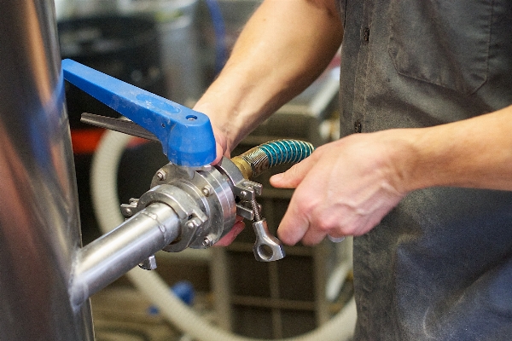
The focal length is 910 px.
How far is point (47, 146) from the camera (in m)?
0.57
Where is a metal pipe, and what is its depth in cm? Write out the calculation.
Pixel: (122, 250)
Endpoints: (70, 289), (174, 211)
Size in pixels = √((174 - 70)² + (289 - 211)²) = 130 px
Real size ≈ 8.6 cm
Depth = focal length × real size / size in pixels = 910 × 8.6 / 130 = 60.2 cm
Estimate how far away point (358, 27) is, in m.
0.80
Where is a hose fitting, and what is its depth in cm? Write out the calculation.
Pixel: (271, 156)
Endpoints: (236, 165), (312, 145)
Size in pixels = √((312 - 236)² + (165 - 145)²) = 79 px
Real size ≈ 6.6 cm
Depth = focal length × real size / size in pixels = 910 × 6.6 / 79 = 76.0 cm
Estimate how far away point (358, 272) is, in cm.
86.2
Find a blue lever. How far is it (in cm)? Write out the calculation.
Pixel: (151, 115)
Endpoints: (62, 60), (214, 153)
Size in pixels = √((214 - 62)² + (153 - 60)²) = 178 px
Real size ≈ 13.1 cm
Depth = focal length × real size / size in pixels = 910 × 13.1 / 178 = 67.0 cm
